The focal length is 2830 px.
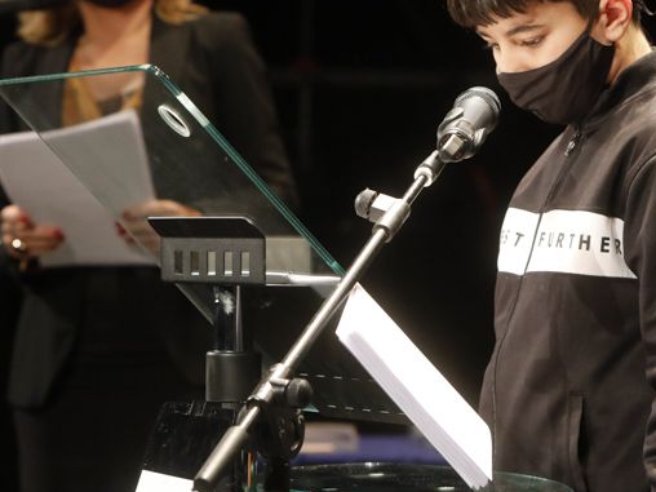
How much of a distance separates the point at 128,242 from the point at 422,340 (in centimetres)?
222

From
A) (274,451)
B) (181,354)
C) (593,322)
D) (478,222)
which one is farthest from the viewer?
(478,222)

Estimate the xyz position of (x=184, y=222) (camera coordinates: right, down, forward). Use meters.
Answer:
(-0.15, -0.02, 2.87)

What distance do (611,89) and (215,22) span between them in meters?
2.29

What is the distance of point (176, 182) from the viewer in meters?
3.01

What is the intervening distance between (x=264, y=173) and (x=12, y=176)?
64 cm

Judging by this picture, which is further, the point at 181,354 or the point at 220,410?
the point at 181,354

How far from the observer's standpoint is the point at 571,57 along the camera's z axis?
3208 mm

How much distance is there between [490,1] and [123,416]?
2.18 metres

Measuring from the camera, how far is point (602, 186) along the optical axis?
312 centimetres

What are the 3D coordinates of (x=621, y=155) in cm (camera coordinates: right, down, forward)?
(32, -10, 311)

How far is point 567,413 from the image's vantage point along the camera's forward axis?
309 centimetres

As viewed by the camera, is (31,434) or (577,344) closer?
(577,344)

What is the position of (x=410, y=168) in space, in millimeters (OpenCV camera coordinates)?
(217, -205, 7472)

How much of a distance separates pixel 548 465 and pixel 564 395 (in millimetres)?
79

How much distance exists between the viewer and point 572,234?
10.4 feet

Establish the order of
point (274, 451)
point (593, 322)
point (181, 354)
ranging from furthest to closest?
point (181, 354) > point (593, 322) > point (274, 451)

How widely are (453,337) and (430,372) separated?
14.7ft

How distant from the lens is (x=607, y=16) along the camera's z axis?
322cm

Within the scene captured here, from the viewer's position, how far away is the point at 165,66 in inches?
211

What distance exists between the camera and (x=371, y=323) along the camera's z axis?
8.49 ft

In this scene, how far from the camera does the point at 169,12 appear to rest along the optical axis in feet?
18.3

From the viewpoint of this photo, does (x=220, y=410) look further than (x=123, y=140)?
No
